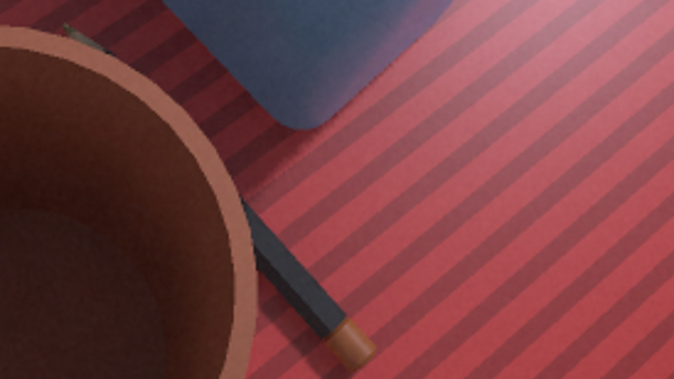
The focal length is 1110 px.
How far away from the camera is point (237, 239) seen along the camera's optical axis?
14.8 cm

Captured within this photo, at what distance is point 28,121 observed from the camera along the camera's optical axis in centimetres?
18.0

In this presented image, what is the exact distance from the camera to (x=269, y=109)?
265mm

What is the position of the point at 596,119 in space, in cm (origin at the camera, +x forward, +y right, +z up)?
(28.8, 6.6, 1.8)

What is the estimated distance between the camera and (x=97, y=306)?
9.59 inches

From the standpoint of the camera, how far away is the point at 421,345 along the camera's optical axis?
263mm

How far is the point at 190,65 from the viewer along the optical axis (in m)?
0.266

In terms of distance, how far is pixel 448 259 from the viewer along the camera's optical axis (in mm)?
270

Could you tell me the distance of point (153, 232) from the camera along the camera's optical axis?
206 millimetres

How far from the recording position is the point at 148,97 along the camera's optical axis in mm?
150
